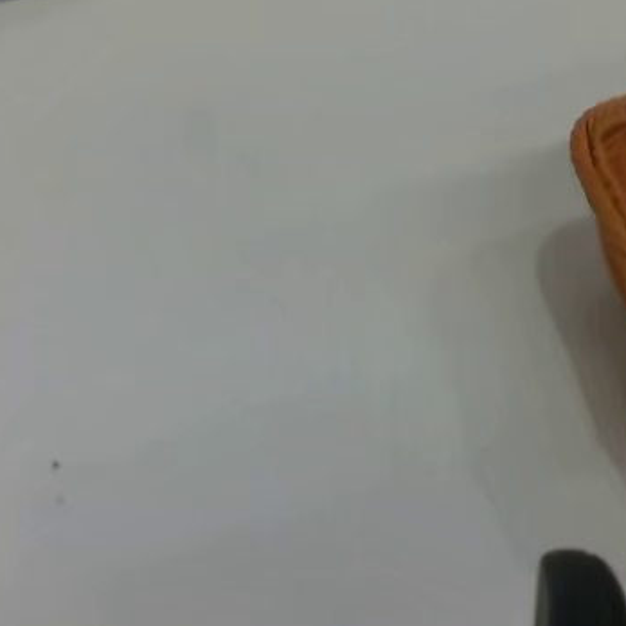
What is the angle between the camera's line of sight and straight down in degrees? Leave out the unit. 37
